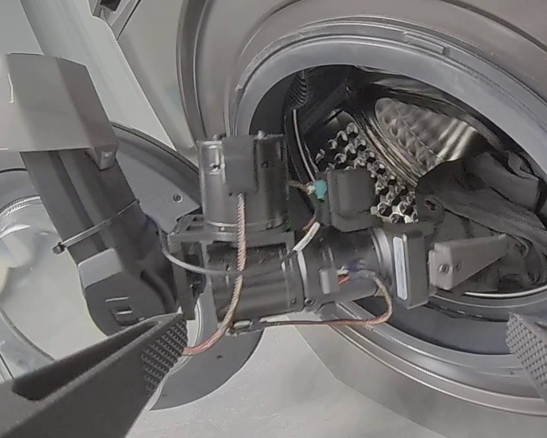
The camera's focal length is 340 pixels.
<question>Estimate, in the real 3D scene, the distance from point x=344, y=235 to point x=144, y=8.
(A) 16.6 cm
(B) 26.4 cm</question>
<answer>B</answer>
<question>which is nearer, point x=213, y=85 or point x=204, y=120
(A) point x=204, y=120
(B) point x=213, y=85</question>
<answer>B</answer>
<question>What depth does the camera see point x=144, y=8 at?
(A) 7.2 cm
(B) 3.7 cm
(C) 14.1 cm
(D) 27.3 cm</question>
<answer>D</answer>
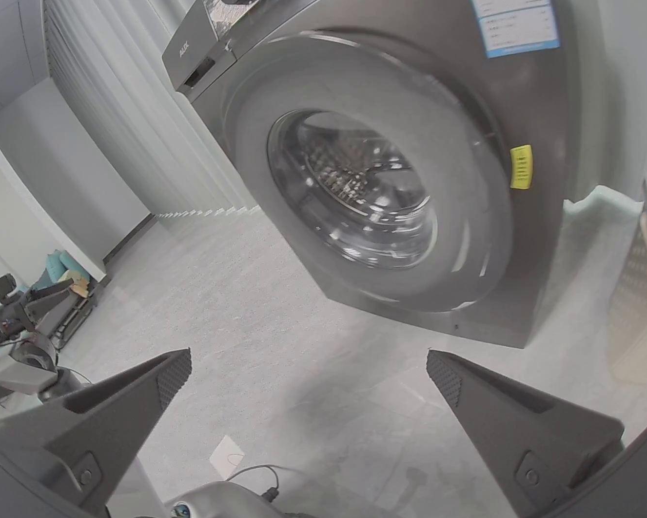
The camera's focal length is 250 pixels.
<question>Estimate, in the real 3D scene, the distance from point x=177, y=234 to point x=463, y=13.
(A) 464.0 cm
(B) 263.1 cm</question>
<answer>B</answer>
<question>which is nearer, point x=177, y=234 or point x=463, y=13
(A) point x=463, y=13
(B) point x=177, y=234</question>
<answer>A</answer>
<question>What depth does the camera see point x=396, y=25 at?
(A) 17.9 cm
(B) 33.7 cm</question>
<answer>A</answer>
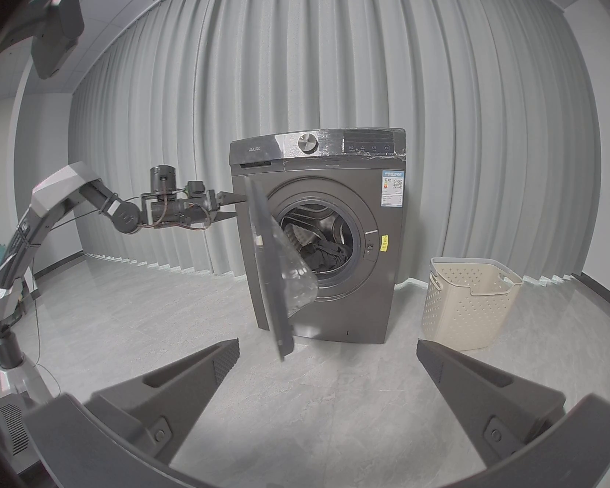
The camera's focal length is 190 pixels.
<question>Estimate, in the real 3D scene, the distance from point x=487, y=152 to point x=193, y=93.
(A) 367.9 cm
(B) 107.3 cm
(C) 198.6 cm
(D) 681.2 cm</question>
<answer>C</answer>
<question>which is nearer, point x=408, y=190 or point x=182, y=121
(A) point x=182, y=121
(B) point x=408, y=190</question>
<answer>B</answer>
<question>What depth does the camera see point x=284, y=86 at?
(A) 49.2 cm
(B) 191.9 cm
(C) 97.1 cm
(D) 379.0 cm</question>
<answer>C</answer>
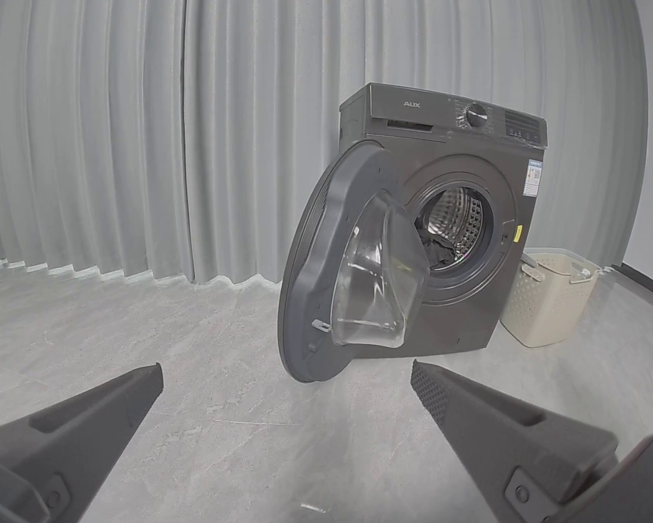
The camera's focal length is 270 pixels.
<question>Estimate, in the real 3D scene, the distance from point x=202, y=251 to point x=203, y=229.
(A) 5.9 cm
(B) 10.7 cm</question>
<answer>B</answer>
<question>What depth does the camera see point x=141, y=234 at?
(A) 112.3 cm
(B) 52.1 cm
(C) 242.1 cm
(D) 24.2 cm</question>
<answer>A</answer>
